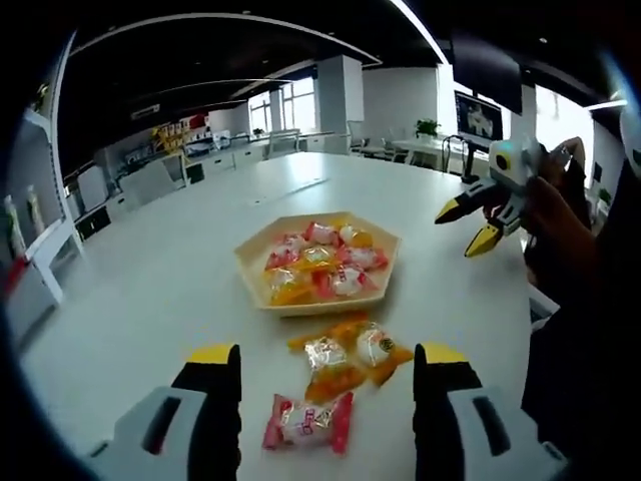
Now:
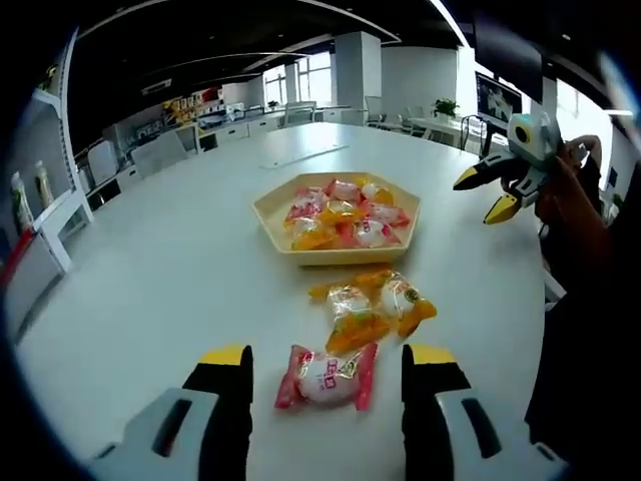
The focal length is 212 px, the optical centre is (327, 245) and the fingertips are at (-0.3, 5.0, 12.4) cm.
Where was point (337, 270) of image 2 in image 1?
[314, 320]
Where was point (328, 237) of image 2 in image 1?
[305, 288]
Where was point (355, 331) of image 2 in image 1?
[331, 382]
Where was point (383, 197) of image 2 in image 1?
[360, 241]
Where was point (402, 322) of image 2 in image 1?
[377, 370]
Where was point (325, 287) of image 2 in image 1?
[301, 340]
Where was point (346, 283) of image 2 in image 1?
[322, 335]
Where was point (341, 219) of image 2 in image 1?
[317, 269]
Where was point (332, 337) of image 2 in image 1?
[309, 388]
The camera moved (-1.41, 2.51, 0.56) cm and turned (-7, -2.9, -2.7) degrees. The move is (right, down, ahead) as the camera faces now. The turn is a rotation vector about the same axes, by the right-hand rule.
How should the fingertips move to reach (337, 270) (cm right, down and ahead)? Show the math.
Same point in image 1: (314, 320)
Lens distortion: too large to triangulate
Depth ≈ 21.0 cm
Right of the camera = (x - centre x) × depth / focal length = (337 - 327) × 21.0 / 212 = 1.0 cm
Down from the camera = (y - centre y) × depth / focal length = (270 - 245) × 21.0 / 212 = 2.5 cm
From the fingertips = (right, down, depth) - fingertips = (1.0, 2.5, 21.0) - (-0.3, 5.0, 12.4) = (1.3, -2.5, 8.6) cm
If I closed now, would that point be between the fingertips? no
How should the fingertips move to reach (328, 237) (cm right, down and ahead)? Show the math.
Same point in image 1: (305, 288)
Lens distortion: small
Without the rotation = (305, 288) rotated by (7, 2.9, 2.7) degrees = (315, 261)
Shift in y = 261 - 237 = 24 px
Pixels from centre = 261 - 245 = 16 px
Depth = (focal length × move down - pixels from centre × move ahead) / shift = (212 × 2.51 - 16 × 0.56) / 24 = (532.12 - 8.96) / 24 = 523.16 / 24 = 21.8 cm
Right of the camera = (x - centre x) × depth / focal length = (328 - 327) × 21.8 / 212 = 0.1 cm
Down from the camera = (y - centre y) × depth / focal length = (237 - 245) × 21.8 / 212 = -0.8 cm
From the fingertips = (right, down, depth) - fingertips = (0.1, -0.8, 21.8) - (-0.3, 5.0, 12.4) = (0.4, -5.8, 9.4) cm
If I closed now, would that point be between the fingertips? no
